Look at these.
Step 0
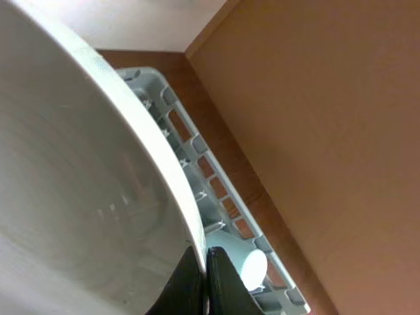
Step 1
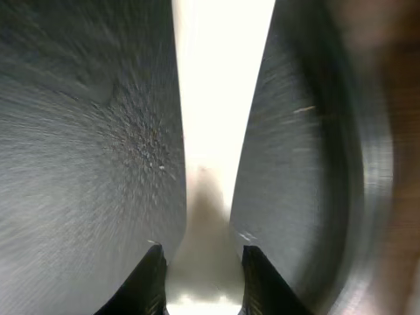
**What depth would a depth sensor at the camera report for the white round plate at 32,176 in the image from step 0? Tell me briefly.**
Close to 124 millimeters.

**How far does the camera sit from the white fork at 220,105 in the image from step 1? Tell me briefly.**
Looks like 96 millimeters.

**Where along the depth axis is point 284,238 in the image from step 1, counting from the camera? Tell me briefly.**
Estimated at 129 millimeters.

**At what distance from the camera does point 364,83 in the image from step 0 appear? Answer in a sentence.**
I'd estimate 517 millimeters.

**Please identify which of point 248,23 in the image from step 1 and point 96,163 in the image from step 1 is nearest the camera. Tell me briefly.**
Looks like point 248,23 in the image from step 1.

